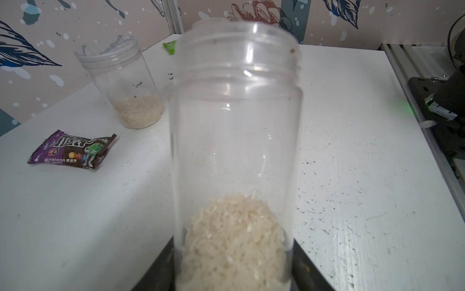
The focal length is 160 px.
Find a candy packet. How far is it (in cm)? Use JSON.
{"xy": [66, 149], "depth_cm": 24.8}
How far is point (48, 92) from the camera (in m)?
0.39
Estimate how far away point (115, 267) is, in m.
0.17
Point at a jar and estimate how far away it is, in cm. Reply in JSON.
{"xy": [112, 61], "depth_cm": 21.9}
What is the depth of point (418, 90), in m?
0.31
